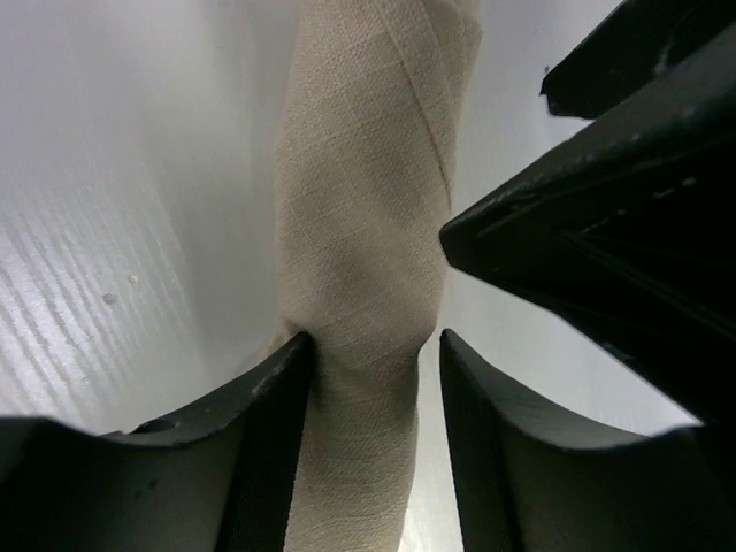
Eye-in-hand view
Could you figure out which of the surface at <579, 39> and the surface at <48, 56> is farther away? surface at <579, 39>
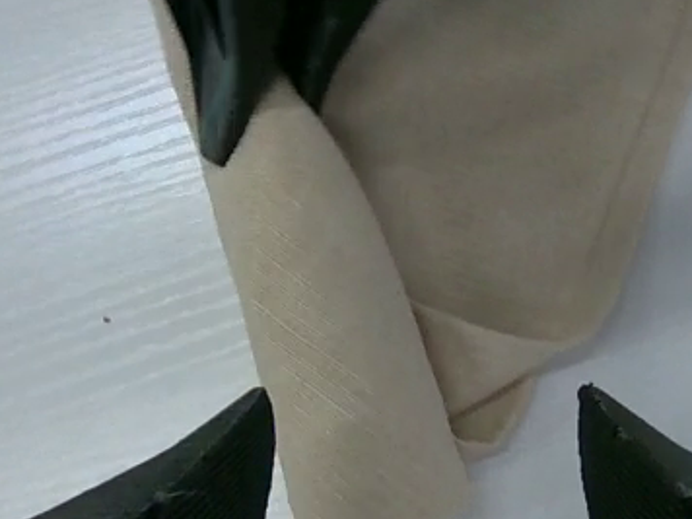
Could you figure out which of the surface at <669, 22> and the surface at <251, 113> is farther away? surface at <669, 22>
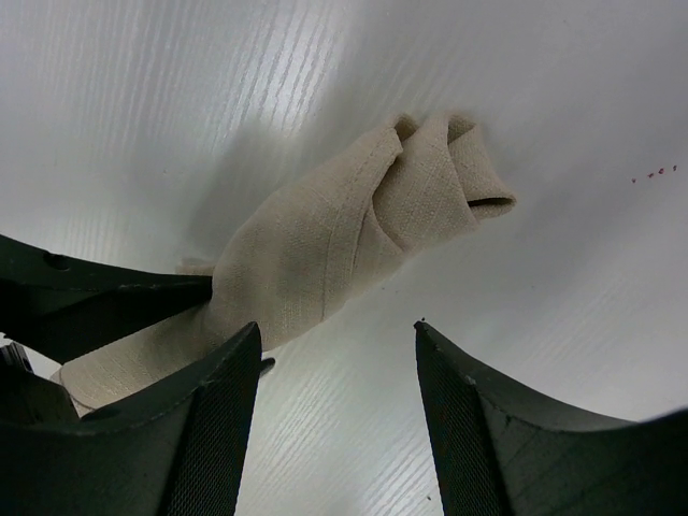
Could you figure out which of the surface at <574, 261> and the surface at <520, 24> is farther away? surface at <574, 261>
